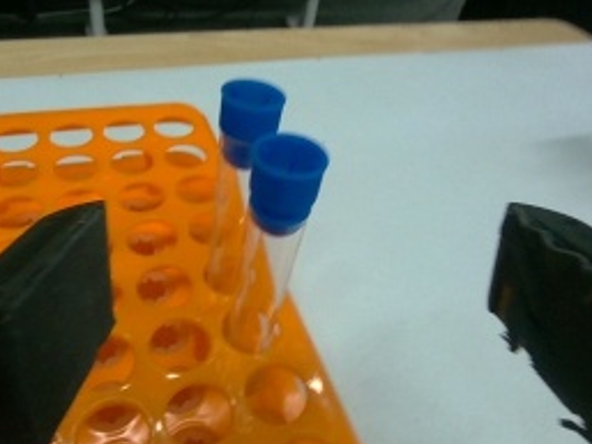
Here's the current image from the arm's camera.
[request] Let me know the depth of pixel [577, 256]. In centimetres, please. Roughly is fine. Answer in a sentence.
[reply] Along the camera's viewing axis, pixel [577, 256] is 8 cm out.
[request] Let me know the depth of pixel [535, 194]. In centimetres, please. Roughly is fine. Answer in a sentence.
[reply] Along the camera's viewing axis, pixel [535, 194] is 33 cm out.
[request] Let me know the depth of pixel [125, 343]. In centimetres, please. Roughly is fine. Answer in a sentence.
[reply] Along the camera's viewing axis, pixel [125, 343] is 15 cm out.
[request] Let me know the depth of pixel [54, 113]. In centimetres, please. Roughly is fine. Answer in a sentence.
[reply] Along the camera's viewing axis, pixel [54, 113] is 22 cm out.
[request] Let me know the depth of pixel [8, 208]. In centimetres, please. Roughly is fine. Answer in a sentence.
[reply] Along the camera's viewing axis, pixel [8, 208] is 18 cm out.
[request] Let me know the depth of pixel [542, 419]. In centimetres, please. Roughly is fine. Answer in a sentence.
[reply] Along the camera's viewing axis, pixel [542, 419] is 21 cm out.
